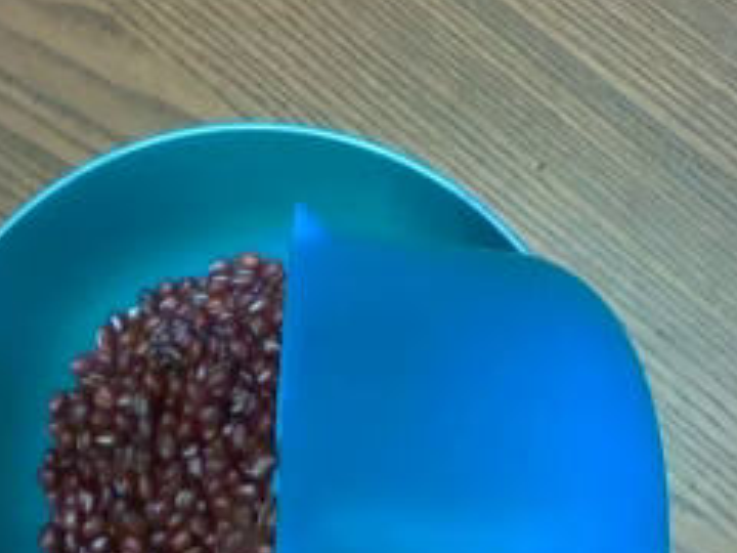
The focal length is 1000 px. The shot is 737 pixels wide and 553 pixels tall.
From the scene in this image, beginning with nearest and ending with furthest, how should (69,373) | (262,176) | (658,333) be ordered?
1. (262,176)
2. (69,373)
3. (658,333)

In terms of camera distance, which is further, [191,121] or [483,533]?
[191,121]

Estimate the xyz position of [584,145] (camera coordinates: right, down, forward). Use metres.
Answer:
(0.073, -0.044, 0.350)

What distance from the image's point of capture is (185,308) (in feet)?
0.943

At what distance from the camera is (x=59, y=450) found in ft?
0.914

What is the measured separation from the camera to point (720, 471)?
0.329 meters

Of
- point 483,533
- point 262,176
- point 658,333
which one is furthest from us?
point 658,333

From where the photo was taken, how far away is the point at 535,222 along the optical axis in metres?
0.345

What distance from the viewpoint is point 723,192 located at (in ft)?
1.139

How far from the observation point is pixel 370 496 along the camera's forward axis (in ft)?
0.331

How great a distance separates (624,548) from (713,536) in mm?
241

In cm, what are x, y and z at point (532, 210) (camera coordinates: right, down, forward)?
(5.5, -2.2, 34.5)

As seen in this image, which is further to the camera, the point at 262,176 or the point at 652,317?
the point at 652,317

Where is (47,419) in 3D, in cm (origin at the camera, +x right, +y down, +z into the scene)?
(-9.3, 4.1, 28.0)

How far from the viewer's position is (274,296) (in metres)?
0.287

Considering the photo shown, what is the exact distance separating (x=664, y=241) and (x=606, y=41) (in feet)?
0.240

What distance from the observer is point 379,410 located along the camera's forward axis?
105 millimetres

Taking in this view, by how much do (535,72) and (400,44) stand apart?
1.89 inches

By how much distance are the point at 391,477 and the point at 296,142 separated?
153 millimetres

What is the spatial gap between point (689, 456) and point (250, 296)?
155 mm

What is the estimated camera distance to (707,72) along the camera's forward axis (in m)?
0.355

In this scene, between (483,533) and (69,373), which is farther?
(69,373)

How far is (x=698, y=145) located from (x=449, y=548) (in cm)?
27.9
